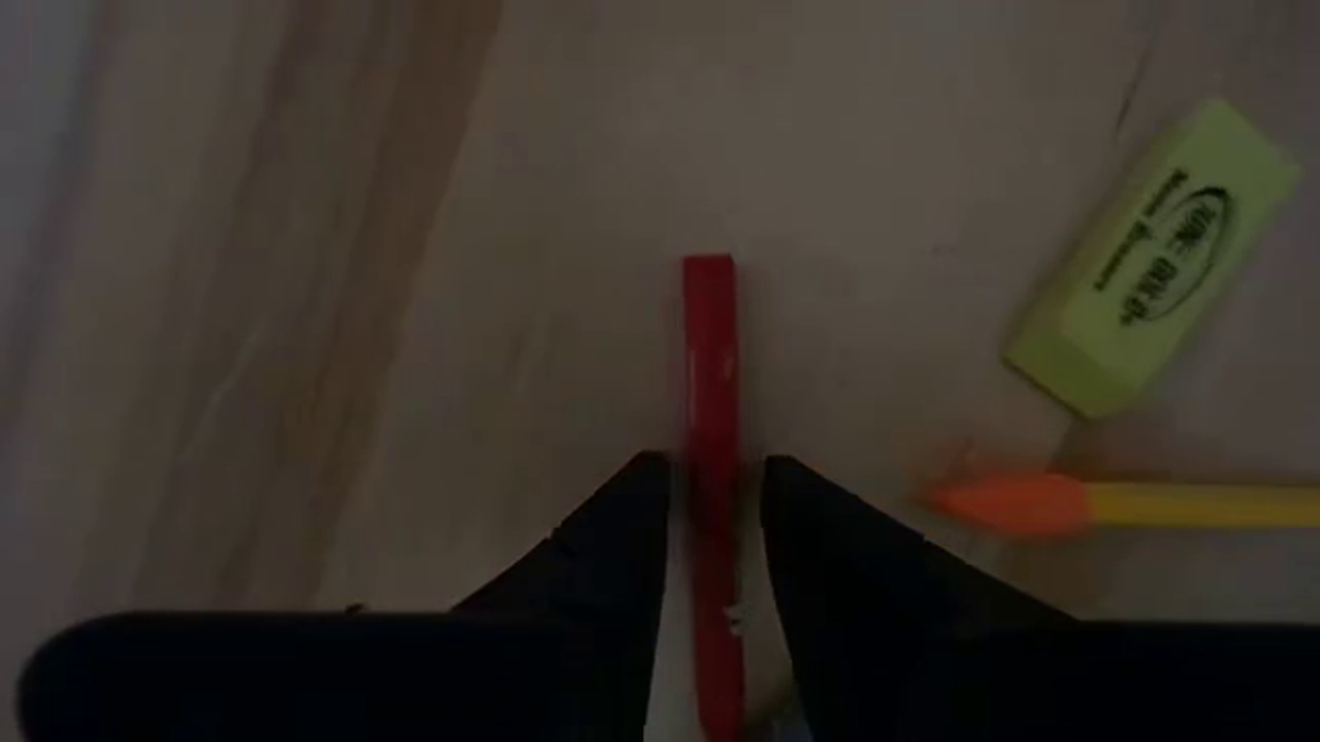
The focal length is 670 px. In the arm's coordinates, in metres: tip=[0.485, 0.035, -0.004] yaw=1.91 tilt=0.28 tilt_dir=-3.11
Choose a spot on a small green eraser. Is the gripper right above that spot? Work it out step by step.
Small green eraser: pixel (1166, 246)
Going straight down, the gripper lands at: (726, 493)
Gap right in the picture: about 0.069 m
Gap up in the picture: about 0.039 m
Picture right, in the arm's axes = (cos(yaw), sin(yaw)) = (cos(1.91), sin(1.91)) = (-0.333, 0.943)
Picture up, in the arm's axes = (-sin(yaw), cos(yaw)) = (-0.943, -0.333)
Move = gap right * picture right + gap up * picture up = 0.069 * (-0.333, 0.943) + 0.039 * (-0.943, -0.333) = (-0.060, 0.052) m
Target = tip + move = (0.485, 0.035) + (-0.060, 0.052) = (0.425, 0.087) m
Distance to move = sqrt((-0.060)^2 + 0.052^2) = 0.079 m
Lined up (within 0.02 m)? 0.079 >= 0.02, so no
